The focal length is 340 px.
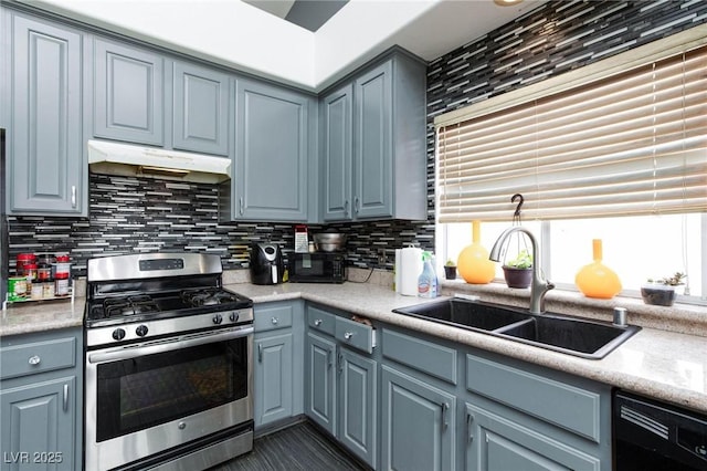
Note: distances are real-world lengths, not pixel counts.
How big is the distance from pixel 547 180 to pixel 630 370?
1013 millimetres

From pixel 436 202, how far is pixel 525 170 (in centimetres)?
55

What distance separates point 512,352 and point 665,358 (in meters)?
0.41

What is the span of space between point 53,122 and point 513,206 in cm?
238

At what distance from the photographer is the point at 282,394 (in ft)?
6.80

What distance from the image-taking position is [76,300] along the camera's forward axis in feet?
6.07

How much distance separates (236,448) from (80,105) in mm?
2000

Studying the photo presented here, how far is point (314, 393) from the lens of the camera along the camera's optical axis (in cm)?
207

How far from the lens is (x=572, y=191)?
5.13 feet

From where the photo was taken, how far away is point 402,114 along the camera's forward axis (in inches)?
80.0

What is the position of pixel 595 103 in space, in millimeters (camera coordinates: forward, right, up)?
(1488, 1071, 583)

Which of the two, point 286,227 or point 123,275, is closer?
point 123,275

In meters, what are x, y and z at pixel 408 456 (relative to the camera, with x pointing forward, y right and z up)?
(1.47, 0.24, -0.96)

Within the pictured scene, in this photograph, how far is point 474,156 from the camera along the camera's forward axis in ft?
6.41

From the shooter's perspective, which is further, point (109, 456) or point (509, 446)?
point (109, 456)

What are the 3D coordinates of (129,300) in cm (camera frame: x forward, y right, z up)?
(183, -121, -35)

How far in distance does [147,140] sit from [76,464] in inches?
63.5

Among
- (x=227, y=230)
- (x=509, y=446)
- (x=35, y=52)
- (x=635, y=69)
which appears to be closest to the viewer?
(x=509, y=446)

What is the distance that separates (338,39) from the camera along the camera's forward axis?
2248 mm

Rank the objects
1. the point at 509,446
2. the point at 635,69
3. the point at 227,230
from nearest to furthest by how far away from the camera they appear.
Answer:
the point at 509,446
the point at 635,69
the point at 227,230

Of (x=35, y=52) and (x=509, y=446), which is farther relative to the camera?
(x=35, y=52)

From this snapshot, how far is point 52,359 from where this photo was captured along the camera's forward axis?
4.62 ft

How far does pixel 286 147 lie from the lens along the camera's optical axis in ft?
8.11
